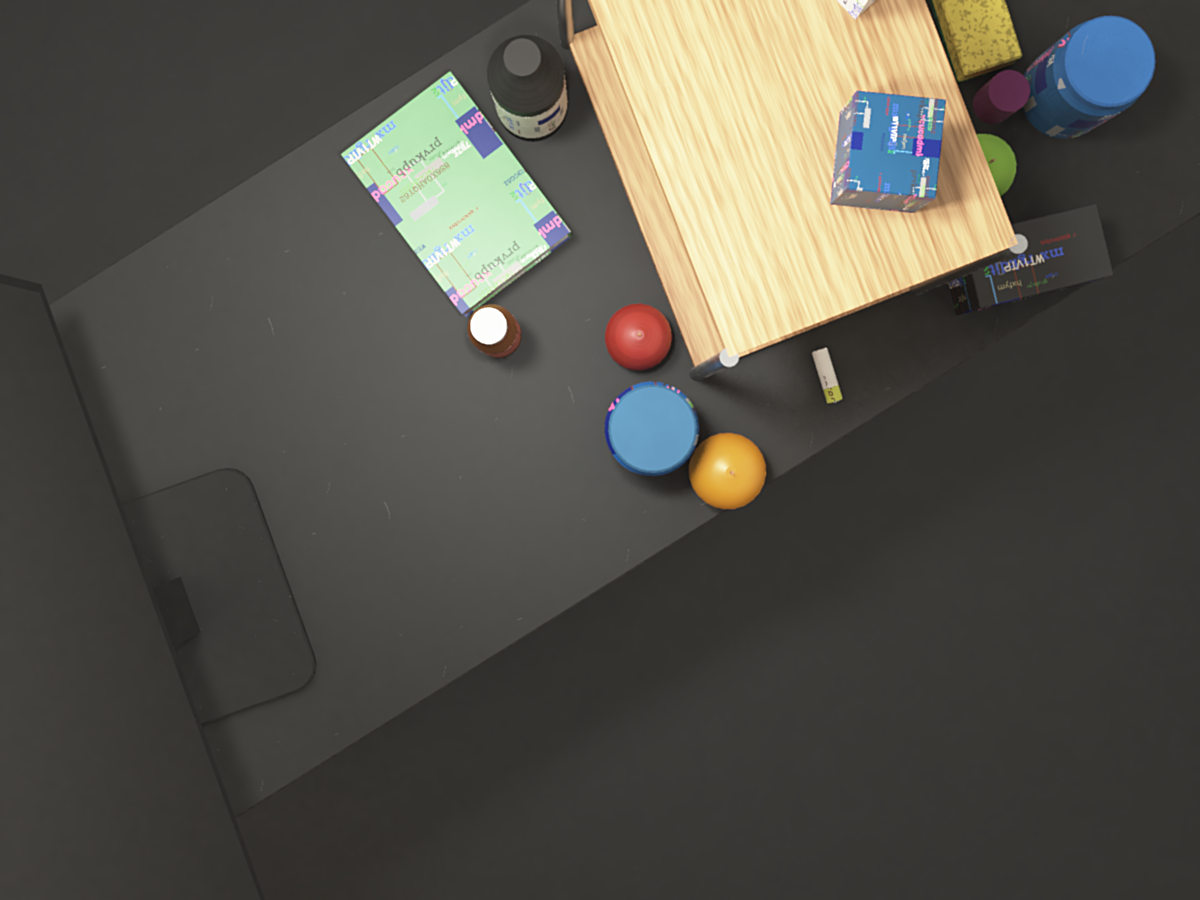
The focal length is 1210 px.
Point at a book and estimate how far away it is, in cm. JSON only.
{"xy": [457, 194], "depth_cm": 109.3}
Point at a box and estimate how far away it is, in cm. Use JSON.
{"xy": [888, 152], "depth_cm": 78.7}
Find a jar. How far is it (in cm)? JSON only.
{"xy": [1088, 76], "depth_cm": 101.7}
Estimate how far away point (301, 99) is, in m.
1.794
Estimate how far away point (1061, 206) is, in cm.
112.7
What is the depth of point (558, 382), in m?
1.130
